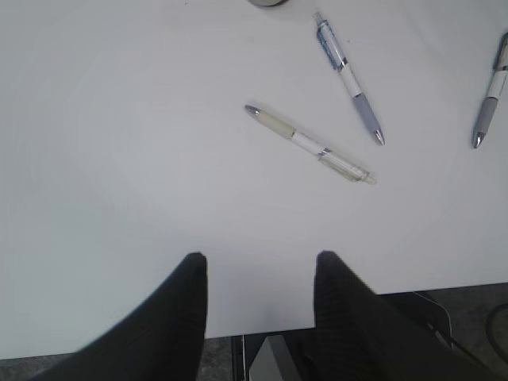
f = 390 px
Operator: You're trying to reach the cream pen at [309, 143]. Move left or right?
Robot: right
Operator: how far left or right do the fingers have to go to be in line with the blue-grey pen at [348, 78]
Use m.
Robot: right: 0.090 meters
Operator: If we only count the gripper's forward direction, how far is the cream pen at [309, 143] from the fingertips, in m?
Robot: 0.264 meters
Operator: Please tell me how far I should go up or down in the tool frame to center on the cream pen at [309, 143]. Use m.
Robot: down: 0.032 meters
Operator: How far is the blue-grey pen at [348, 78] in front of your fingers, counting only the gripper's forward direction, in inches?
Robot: 11.8 inches
